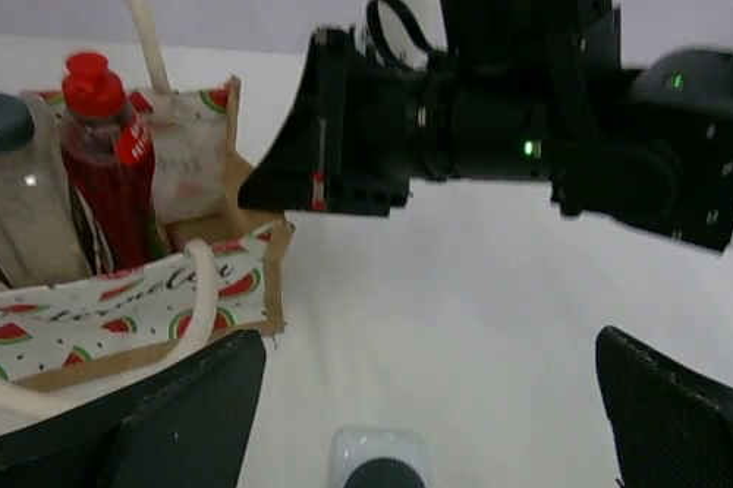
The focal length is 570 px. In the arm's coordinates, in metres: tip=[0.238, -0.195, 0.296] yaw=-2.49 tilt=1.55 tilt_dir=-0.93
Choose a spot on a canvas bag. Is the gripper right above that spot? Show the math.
Canvas bag: pixel (252, 239)
Spot straight below the gripper: (363, 478)
Offset right in the picture ≈ -0.072 m
Offset up in the picture ≈ 0.158 m
Picture right, in the arm's axes = (cos(yaw), sin(yaw)) = (cos(-2.49), sin(-2.49)) = (-0.795, -0.606)
Picture up, in the arm's axes = (-sin(yaw), cos(yaw)) = (0.606, -0.795)
Move = offset right × picture right + offset up × picture up = -0.072 × (-0.795, -0.606) + 0.158 × (0.606, -0.795) = (0.153, -0.082) m
New position = tip + move = (0.238, -0.195) + (0.153, -0.082) = (0.391, -0.277) m
Distance to move = √(0.153² + (-0.082)²) = 0.174 m
Lined up (within 0.02 m)? 0.174 ≥ 0.02, so no
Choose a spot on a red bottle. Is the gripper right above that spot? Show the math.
Red bottle: pixel (109, 157)
Spot straight below the gripper: (363, 478)
Offset right in the picture ≈ -0.155 m
Offset up in the picture ≈ 0.172 m
Picture right, in the arm's axes = (cos(yaw), sin(yaw)) = (cos(-2.49), sin(-2.49)) = (-0.795, -0.606)
Picture up, in the arm's axes = (-sin(yaw), cos(yaw)) = (0.606, -0.795)
Move = offset right × picture right + offset up × picture up = -0.155 × (-0.795, -0.606) + 0.172 × (0.606, -0.795) = (0.227, -0.043) m
New position = tip + move = (0.238, -0.195) + (0.227, -0.043) = (0.465, -0.238) m
Distance to move = √(0.227² + (-0.043)²) = 0.231 m
Lined up (within 0.02 m)? 0.231 ≥ 0.02, so no
